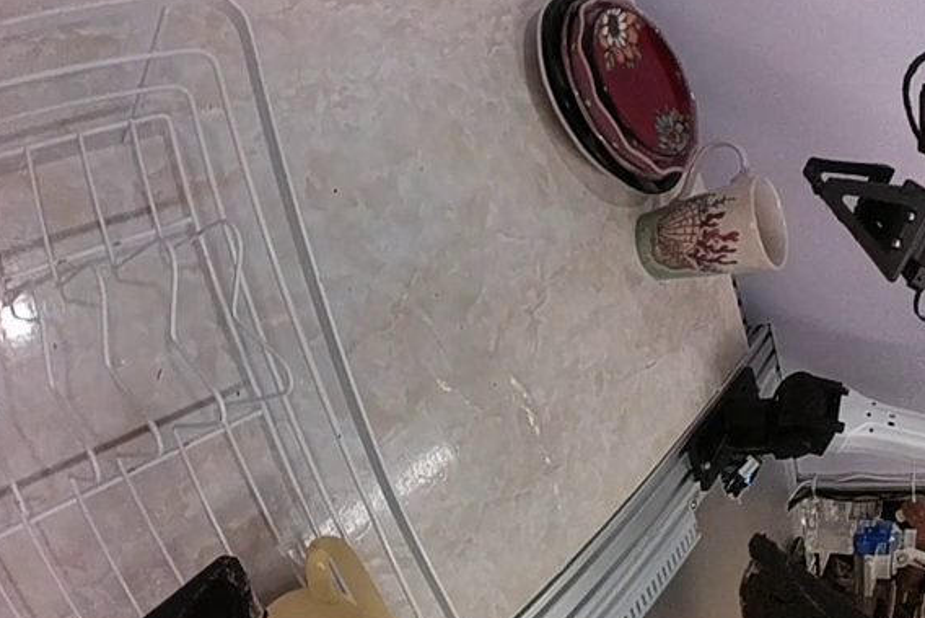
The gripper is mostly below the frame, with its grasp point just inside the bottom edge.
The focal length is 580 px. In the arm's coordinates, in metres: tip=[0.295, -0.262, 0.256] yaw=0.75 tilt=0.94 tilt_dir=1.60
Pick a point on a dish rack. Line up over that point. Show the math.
Dish rack: pixel (166, 418)
Where the gripper would land: (189, 470)
Offset right in the picture ≈ -0.013 m
Offset up in the picture ≈ 0.029 m
Picture right, in the arm's axes = (cos(yaw), sin(yaw)) = (cos(0.75), sin(0.75)) = (0.732, 0.682)
Picture up, in the arm's axes = (-sin(yaw), cos(yaw)) = (-0.682, 0.732)
Move = offset right × picture right + offset up × picture up = -0.013 × (0.732, 0.682) + 0.029 × (-0.682, 0.732) = (-0.029, 0.012) m
Target = tip + move = (0.295, -0.262) + (-0.029, 0.012) = (0.266, -0.250) m
Distance to move = √((-0.029)² + 0.012²) = 0.031 m
Lined up to begin with (within 0.02 m)? 0.031 ≥ 0.02, so no
